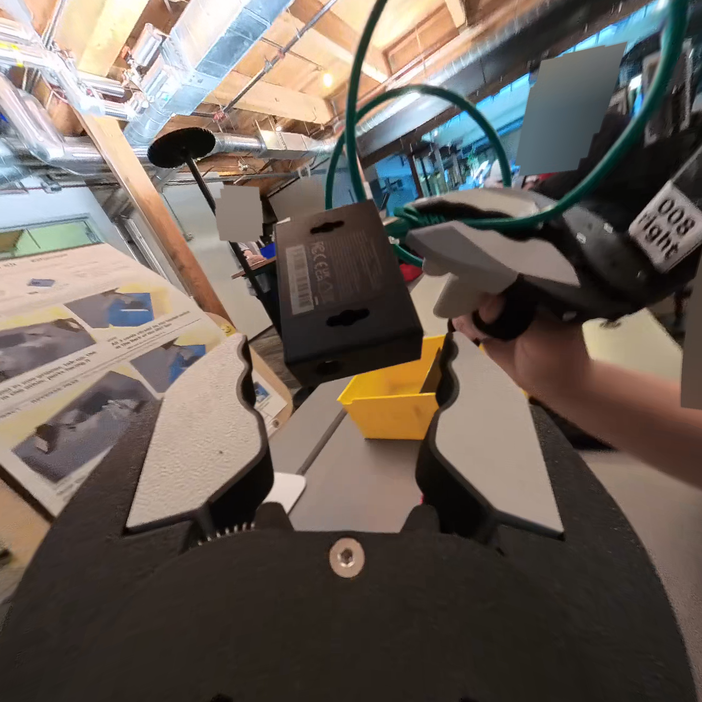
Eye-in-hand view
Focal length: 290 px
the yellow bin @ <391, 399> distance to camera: 48 centimeters.
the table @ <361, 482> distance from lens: 48 centimeters.
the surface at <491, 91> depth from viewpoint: 488 centimeters.
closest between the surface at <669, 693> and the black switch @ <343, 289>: The surface at <669, 693>.
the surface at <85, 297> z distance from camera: 41 centimeters.
